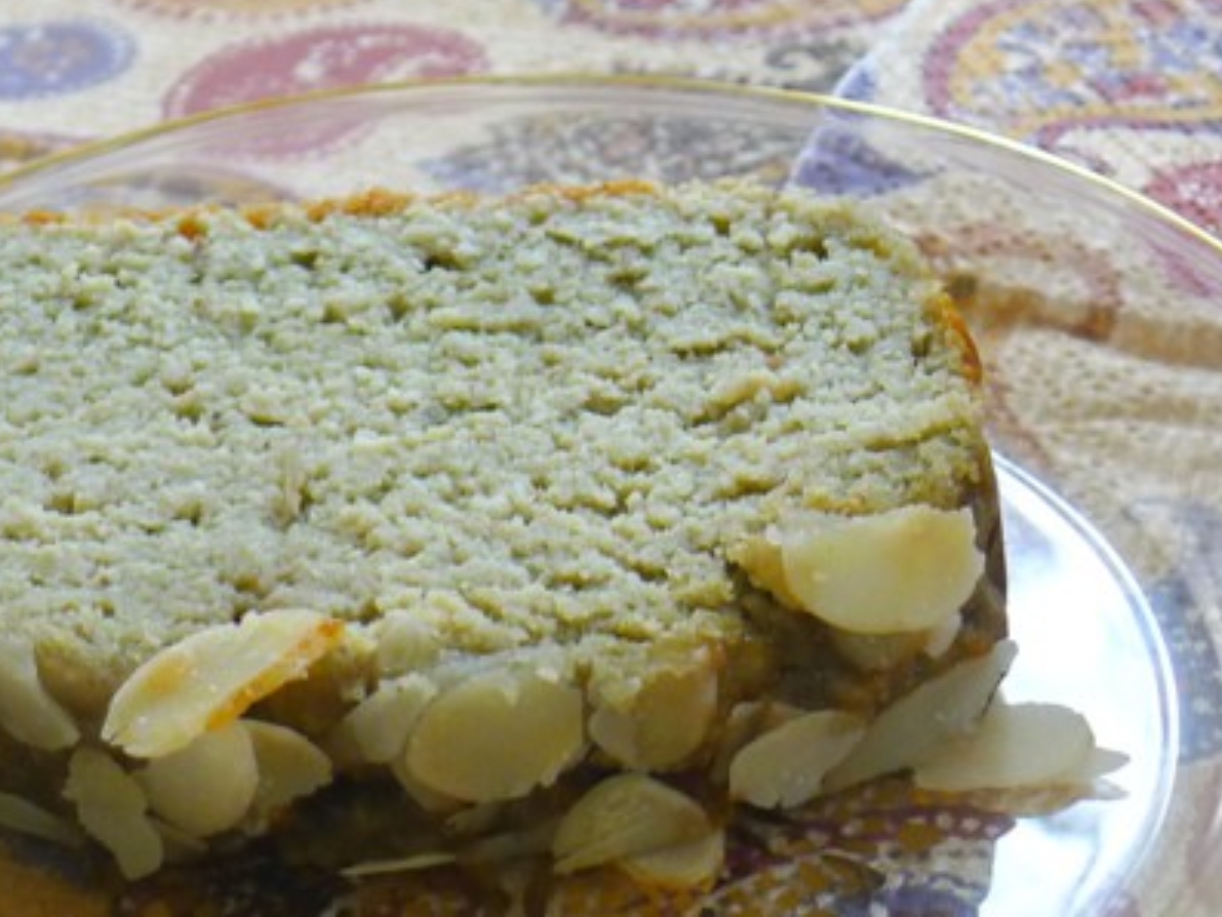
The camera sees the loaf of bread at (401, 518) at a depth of 43.1 cm.
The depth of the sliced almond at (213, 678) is 41.2 cm.
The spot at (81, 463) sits 43.7 cm from the camera.
